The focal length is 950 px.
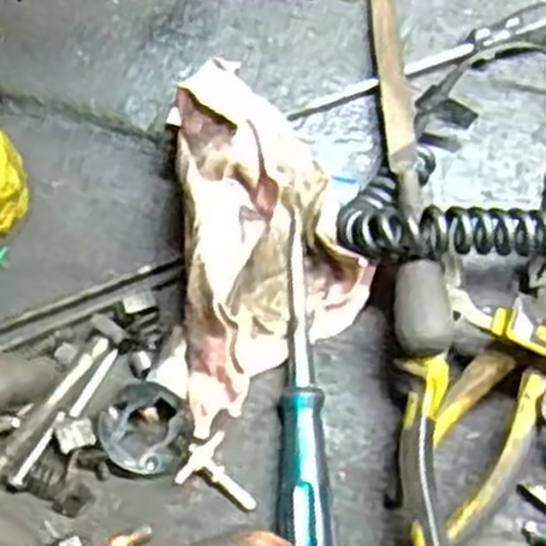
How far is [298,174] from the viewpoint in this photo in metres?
0.506

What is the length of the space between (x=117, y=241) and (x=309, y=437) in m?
0.152

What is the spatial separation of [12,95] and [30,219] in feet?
0.254

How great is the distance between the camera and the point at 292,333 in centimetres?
49.4

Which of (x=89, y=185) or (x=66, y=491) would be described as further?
(x=89, y=185)

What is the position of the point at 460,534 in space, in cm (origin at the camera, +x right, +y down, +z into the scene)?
(8.7, 12.2, 44.7)

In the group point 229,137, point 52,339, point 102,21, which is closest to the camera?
point 229,137

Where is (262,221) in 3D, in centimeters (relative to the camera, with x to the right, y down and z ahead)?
(-0.5, -2.5, 45.9)

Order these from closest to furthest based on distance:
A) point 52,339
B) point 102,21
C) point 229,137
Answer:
point 229,137 → point 52,339 → point 102,21

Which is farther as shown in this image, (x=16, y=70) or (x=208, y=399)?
(x=16, y=70)

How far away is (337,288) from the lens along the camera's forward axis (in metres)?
0.499

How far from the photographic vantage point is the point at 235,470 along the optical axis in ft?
1.604

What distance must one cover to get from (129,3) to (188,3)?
0.115 ft

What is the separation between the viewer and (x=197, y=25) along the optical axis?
0.551 metres

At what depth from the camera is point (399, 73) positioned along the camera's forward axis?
517mm

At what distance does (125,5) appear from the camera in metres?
0.556

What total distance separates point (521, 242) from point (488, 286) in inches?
2.00

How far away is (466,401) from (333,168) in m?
0.146

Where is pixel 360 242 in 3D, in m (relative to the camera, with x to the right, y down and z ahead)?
(0.043, -0.015, 0.466)

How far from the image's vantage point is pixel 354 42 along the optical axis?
54.6 centimetres

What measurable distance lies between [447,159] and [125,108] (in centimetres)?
18.3

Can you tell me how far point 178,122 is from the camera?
1.583 ft

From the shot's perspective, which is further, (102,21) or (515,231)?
(102,21)
